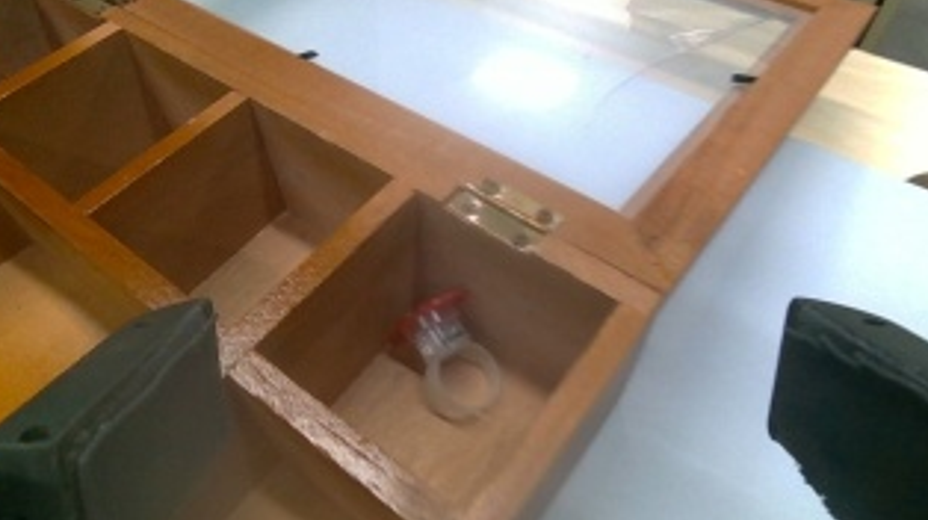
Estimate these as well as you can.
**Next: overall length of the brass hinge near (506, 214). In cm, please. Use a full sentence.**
The overall length of the brass hinge near (506, 214) works out to 2.5 cm.

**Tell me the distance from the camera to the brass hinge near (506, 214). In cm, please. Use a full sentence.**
The camera is separated from the brass hinge near (506, 214) by 15.5 cm.

